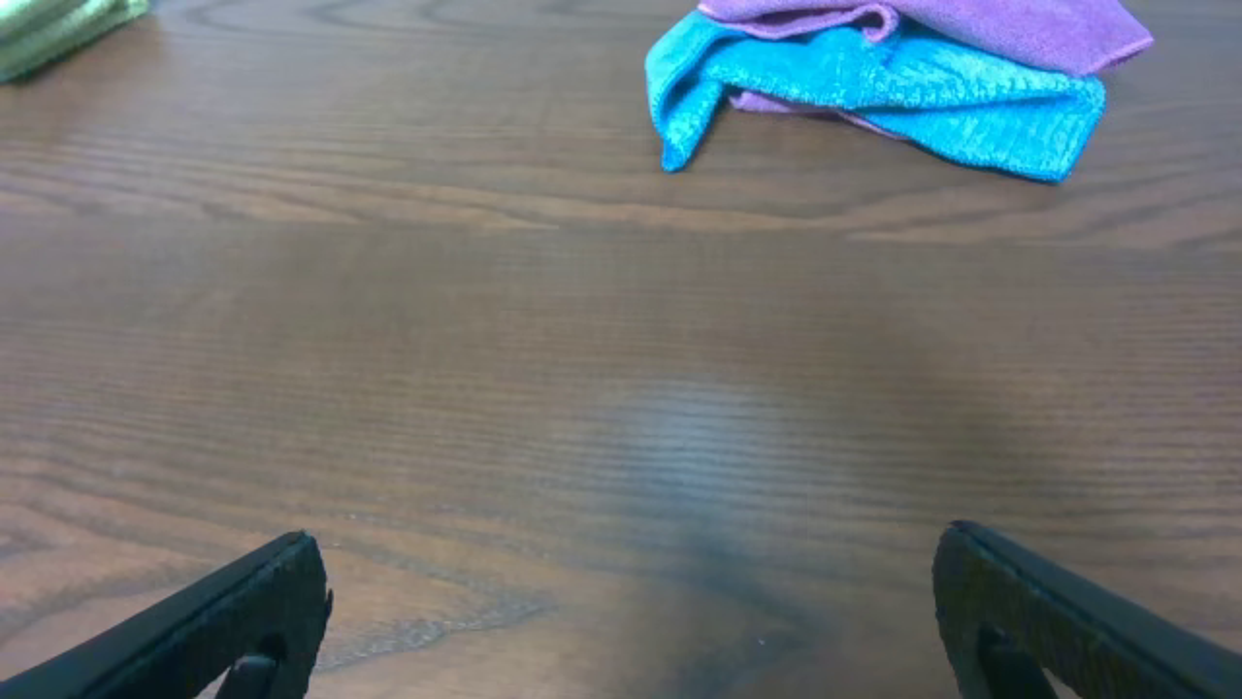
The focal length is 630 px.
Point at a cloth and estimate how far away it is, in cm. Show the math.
Position in the image: (1002, 115)
Opposite edges: (648, 90), (1104, 102)
Apparent size = sqrt((1104 - 648)^2 + (102 - 90)^2) = 456 px
Actual size: about 23.0 cm
Depth = focal length * actual size / apparent size = 630 * 23.0 / 456 = 31.8 cm
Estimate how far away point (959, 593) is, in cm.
8.3
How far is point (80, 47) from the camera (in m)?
0.483
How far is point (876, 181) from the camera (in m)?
0.320
